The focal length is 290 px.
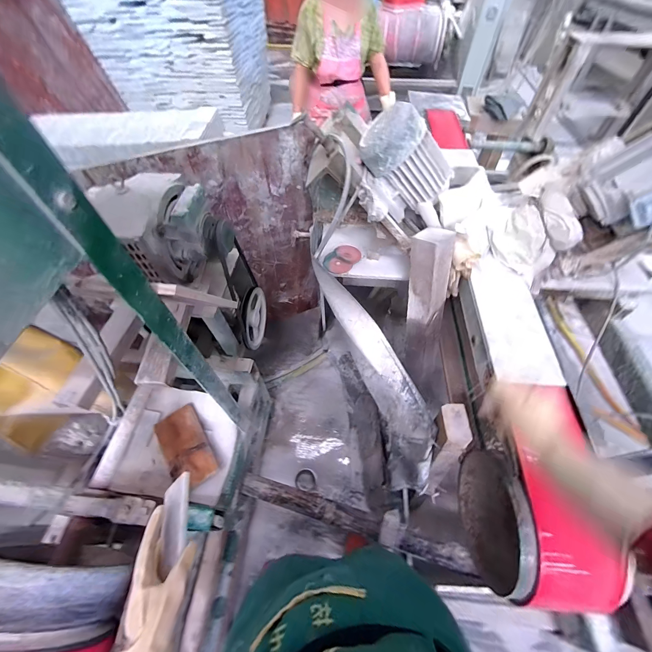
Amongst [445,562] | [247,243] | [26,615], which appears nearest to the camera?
[26,615]

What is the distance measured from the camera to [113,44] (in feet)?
5.59

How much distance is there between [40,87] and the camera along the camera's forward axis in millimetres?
1254

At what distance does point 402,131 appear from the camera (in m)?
0.63

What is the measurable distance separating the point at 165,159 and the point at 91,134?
1.967 ft

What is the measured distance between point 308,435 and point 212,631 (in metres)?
0.65

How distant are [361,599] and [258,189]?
1026 mm

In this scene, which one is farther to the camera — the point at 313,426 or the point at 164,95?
the point at 164,95

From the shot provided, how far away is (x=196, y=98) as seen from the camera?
2.07 metres

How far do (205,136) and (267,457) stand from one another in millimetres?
1302

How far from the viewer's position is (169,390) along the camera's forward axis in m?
0.91

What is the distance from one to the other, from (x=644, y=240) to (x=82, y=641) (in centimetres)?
139.4

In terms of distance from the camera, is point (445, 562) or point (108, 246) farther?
point (445, 562)

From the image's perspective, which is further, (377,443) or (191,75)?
(191,75)

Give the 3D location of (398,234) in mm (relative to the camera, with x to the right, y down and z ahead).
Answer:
(200, -251, 797)

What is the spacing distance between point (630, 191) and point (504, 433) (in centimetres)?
66.3

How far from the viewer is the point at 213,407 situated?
91.6cm

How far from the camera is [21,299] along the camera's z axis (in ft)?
0.91

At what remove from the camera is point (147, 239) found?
60.4 centimetres

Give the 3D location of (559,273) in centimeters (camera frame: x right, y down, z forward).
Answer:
(67.4, -15.2, 83.8)

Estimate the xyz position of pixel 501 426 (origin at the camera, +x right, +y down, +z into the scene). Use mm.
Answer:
(256, 147, 423)

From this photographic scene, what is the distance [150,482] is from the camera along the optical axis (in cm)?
78.3

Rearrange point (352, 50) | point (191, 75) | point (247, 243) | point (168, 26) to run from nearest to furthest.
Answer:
1. point (247, 243)
2. point (352, 50)
3. point (168, 26)
4. point (191, 75)
